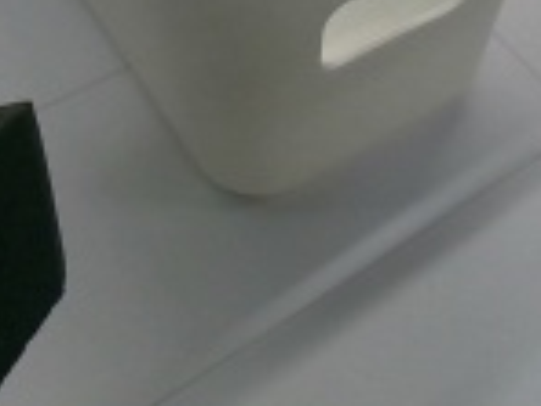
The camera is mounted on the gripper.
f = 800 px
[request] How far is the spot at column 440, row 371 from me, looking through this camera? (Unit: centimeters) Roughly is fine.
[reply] 19
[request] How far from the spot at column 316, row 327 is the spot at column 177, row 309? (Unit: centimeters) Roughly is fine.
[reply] 3
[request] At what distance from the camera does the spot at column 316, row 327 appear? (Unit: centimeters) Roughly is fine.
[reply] 20
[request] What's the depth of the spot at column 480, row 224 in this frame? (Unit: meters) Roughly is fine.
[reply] 0.21
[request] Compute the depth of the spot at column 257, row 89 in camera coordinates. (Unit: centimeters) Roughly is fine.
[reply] 17
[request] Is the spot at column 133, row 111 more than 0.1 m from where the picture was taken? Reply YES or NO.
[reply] YES
